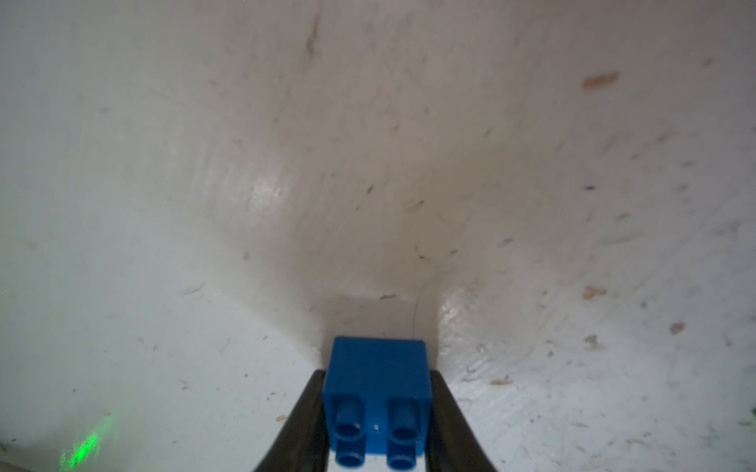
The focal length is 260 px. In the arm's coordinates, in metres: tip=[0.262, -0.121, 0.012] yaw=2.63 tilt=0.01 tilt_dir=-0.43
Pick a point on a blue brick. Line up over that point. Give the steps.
Blue brick: at (376, 389)
Going straight down, the gripper lands at: (376, 384)
Offset right in the picture ≈ 0.001 m
Offset up in the picture ≈ 0.017 m
Picture right, in the arm's axes = (cos(yaw), sin(yaw)) = (cos(2.63), sin(2.63)) = (-0.872, 0.490)
Picture up, in the arm's axes = (-sin(yaw), cos(yaw)) = (-0.490, -0.872)
Move = offset right × picture right + offset up × picture up = 0.001 × (-0.872, 0.490) + 0.017 × (-0.490, -0.872) = (-0.009, -0.014) m
Goal = tip + move = (0.262, -0.121) + (-0.009, -0.014) = (0.253, -0.135) m
Distance to move = √((-0.009)² + (-0.014)²) = 0.017 m
Already lined up (within 0.02 m)? 0.017 < 0.02, so yes
